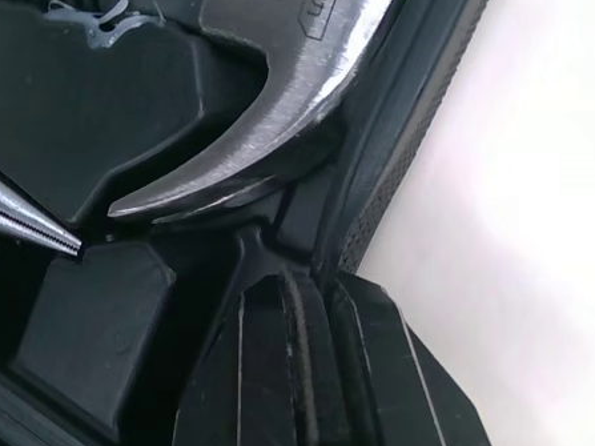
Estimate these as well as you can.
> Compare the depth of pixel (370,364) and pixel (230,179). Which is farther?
pixel (230,179)
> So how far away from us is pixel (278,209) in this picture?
approx. 11.4 centimeters
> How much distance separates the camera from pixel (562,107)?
approx. 11.7 centimeters
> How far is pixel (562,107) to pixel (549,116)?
approx. 0.3 centimeters
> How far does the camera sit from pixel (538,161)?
approx. 11.7 centimeters
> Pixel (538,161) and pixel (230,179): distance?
approx. 6.8 centimeters
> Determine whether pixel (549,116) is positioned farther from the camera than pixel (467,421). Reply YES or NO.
YES
